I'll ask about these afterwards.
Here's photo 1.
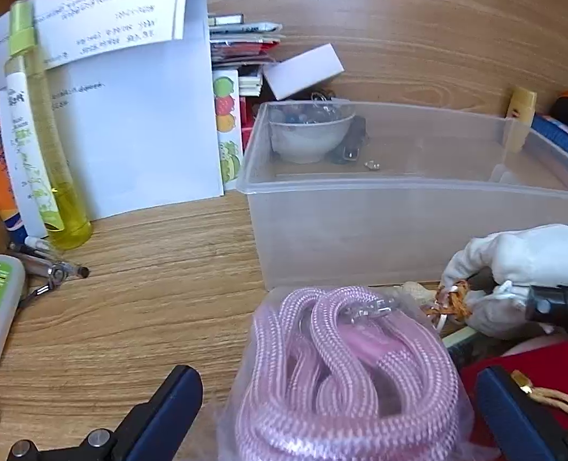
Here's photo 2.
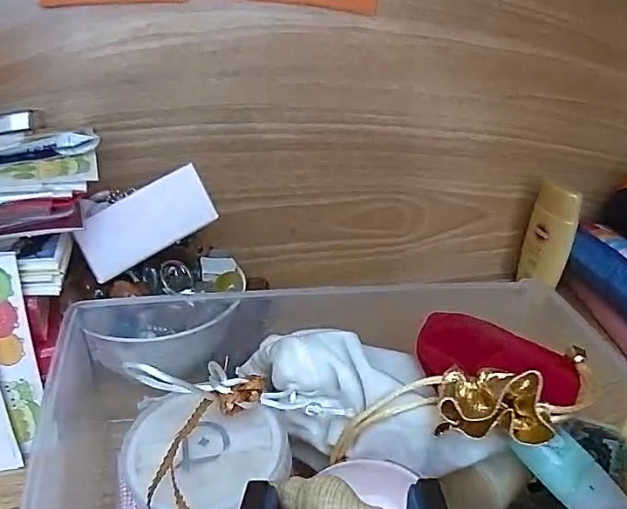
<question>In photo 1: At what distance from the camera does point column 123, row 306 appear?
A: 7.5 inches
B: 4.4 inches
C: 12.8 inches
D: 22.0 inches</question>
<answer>A</answer>
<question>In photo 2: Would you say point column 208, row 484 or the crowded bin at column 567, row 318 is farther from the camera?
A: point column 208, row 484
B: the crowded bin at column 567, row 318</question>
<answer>B</answer>
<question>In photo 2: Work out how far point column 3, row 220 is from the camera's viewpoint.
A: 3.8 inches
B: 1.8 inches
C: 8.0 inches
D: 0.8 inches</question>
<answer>C</answer>
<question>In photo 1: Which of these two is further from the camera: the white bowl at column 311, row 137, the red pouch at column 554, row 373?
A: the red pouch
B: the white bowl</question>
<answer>B</answer>
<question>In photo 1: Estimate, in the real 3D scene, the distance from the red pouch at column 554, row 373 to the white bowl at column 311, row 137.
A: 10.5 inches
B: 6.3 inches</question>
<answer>A</answer>
